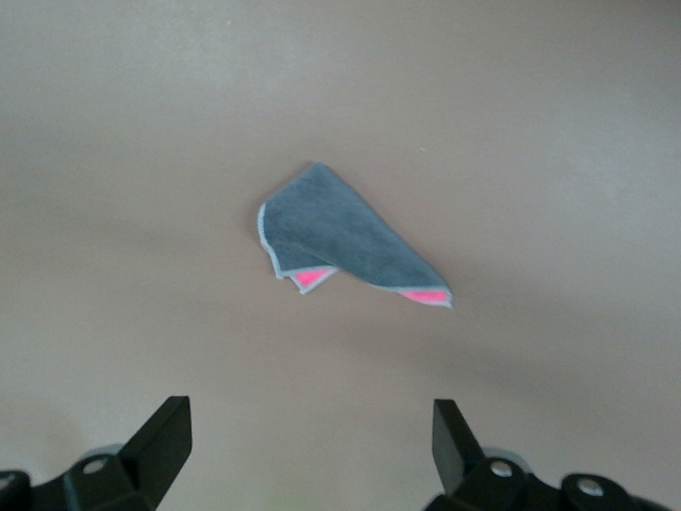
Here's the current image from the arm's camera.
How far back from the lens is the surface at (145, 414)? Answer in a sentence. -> Its depth is about 54.5 cm.
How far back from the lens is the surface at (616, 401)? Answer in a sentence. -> Its depth is about 51.7 cm.
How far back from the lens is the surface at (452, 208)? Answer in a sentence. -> Its depth is about 45.6 cm.
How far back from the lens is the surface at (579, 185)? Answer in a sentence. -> Its depth is about 44.4 cm.
